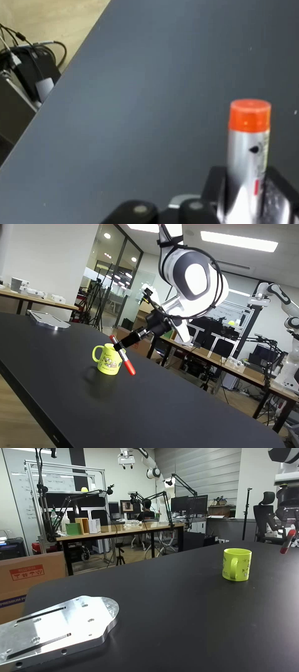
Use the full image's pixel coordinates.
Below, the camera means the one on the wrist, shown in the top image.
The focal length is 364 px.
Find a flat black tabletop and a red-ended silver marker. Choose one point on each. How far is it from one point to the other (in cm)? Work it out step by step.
Flat black tabletop: pixel (107, 142), depth ≈ 31.8 cm
Red-ended silver marker: pixel (247, 177), depth ≈ 15.2 cm
Difference in the image plane ≈ 9.2 cm
Depth difference = 31.8 − 15.2 = 16.6 cm
Distance = √(difference in the image plane² + depth difference²) = √(9.2² + 16.6²) = 19.0 cm
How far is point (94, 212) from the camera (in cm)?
30.0
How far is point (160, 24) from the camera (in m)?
0.354
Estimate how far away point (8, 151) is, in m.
0.982
